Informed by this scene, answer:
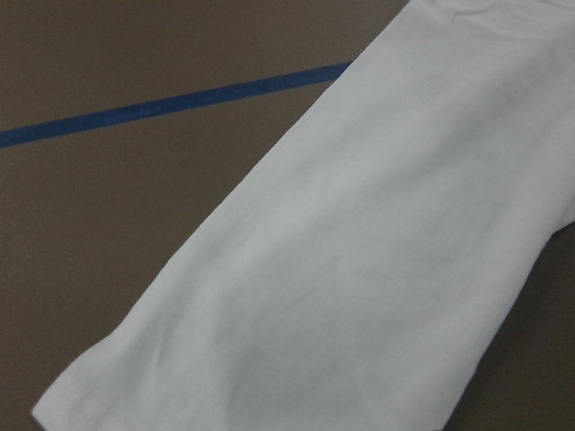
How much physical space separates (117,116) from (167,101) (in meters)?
0.027

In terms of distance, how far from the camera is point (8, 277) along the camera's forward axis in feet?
0.606

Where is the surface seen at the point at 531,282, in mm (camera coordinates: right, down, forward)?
(111, 29, 190)

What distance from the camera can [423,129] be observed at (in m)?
0.218

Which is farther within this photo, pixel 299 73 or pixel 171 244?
pixel 299 73

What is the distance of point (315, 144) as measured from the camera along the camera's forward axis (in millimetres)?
214

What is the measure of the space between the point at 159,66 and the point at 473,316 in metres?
0.202

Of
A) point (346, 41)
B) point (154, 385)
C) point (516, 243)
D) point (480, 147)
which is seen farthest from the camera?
point (346, 41)

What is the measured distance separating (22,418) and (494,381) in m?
0.192

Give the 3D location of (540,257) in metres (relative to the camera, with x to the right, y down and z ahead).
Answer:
(0.118, 0.018, 0.194)

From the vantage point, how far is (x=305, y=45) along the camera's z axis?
0.780ft

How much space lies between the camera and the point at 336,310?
0.183 meters

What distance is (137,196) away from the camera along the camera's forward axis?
0.201 metres

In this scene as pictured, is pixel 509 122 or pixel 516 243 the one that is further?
pixel 509 122

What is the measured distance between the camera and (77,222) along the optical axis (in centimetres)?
19.5

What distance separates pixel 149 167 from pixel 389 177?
11.9 cm

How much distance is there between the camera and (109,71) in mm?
227

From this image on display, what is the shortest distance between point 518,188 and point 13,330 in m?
0.240

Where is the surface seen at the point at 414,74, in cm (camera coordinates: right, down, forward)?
(7.0, -7.9, 23.1)

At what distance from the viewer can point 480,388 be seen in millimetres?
173

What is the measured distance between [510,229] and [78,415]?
0.204 meters

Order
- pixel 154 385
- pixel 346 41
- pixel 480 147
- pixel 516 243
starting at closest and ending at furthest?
pixel 154 385 → pixel 516 243 → pixel 480 147 → pixel 346 41

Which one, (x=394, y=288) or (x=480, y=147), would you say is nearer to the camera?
(x=394, y=288)
